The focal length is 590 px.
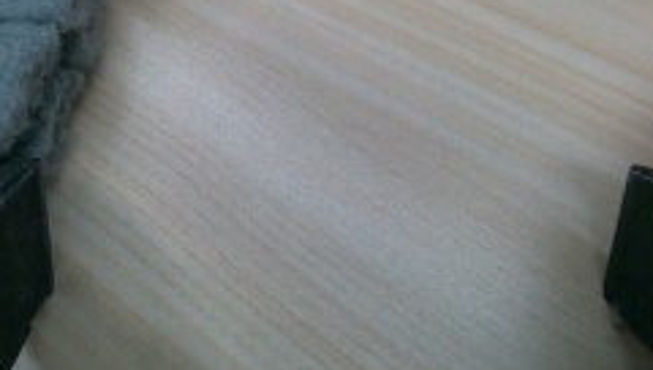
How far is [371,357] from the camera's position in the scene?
0.10 meters

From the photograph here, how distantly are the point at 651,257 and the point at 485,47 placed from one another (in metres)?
0.06

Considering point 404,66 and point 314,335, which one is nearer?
point 314,335

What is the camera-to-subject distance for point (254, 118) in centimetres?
11.3

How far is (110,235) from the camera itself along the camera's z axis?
0.334 feet

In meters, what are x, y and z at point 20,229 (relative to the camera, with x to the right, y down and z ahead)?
(-0.040, 0.006, 0.074)

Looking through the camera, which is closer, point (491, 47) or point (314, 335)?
point (314, 335)

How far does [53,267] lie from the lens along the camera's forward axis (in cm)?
9.8

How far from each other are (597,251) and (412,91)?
4.3cm

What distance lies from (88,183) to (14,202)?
0.108ft

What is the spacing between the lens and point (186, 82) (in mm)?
115

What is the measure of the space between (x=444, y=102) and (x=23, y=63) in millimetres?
76

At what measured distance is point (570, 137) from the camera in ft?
0.38

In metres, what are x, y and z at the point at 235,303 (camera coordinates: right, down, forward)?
(-0.015, 0.020, 0.100)

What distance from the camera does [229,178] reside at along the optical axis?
0.11 m

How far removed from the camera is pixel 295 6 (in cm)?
12.4

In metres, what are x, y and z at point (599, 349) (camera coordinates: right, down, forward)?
(0.044, 0.026, 0.102)

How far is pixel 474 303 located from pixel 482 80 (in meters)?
0.04

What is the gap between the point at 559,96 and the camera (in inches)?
4.72

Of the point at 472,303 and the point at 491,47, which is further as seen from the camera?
the point at 491,47

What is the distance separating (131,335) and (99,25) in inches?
2.45
